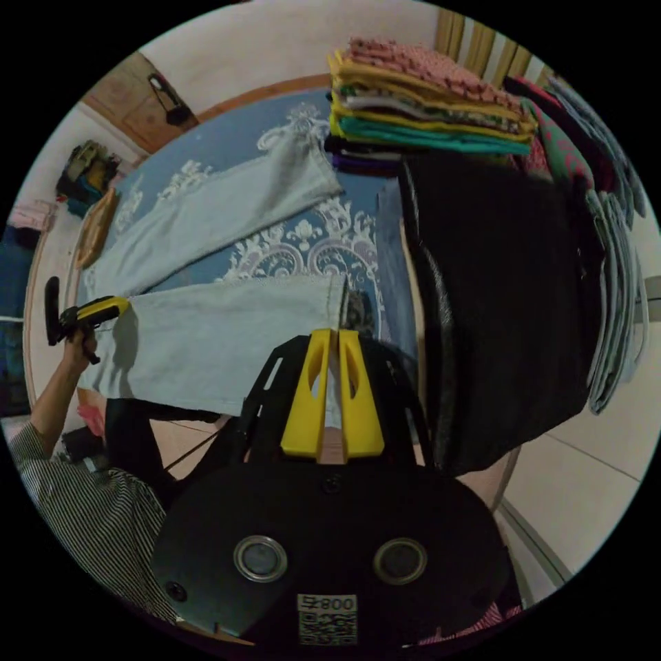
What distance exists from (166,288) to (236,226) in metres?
0.25

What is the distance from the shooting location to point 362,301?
0.35 meters

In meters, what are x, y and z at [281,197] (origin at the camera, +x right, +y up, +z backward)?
(-0.116, 0.325, -0.375)

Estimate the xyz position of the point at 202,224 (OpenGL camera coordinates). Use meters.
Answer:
(-0.343, 0.295, -0.393)

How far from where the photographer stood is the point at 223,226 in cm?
38.7

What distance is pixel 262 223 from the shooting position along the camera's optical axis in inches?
14.85

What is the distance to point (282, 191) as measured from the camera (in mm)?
375

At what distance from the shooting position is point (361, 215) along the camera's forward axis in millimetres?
359

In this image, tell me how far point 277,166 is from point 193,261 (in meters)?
0.33

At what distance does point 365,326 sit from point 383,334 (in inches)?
1.45

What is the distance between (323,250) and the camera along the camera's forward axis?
1.195 feet

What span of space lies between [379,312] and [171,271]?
526 mm

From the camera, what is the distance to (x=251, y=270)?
37.7 cm

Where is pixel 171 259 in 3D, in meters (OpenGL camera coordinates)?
(-0.433, 0.205, -0.389)

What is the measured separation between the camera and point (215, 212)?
0.39 m

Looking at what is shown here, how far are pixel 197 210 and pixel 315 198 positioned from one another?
0.35 meters

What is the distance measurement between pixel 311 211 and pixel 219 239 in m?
0.23

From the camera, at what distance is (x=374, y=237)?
35.4 centimetres
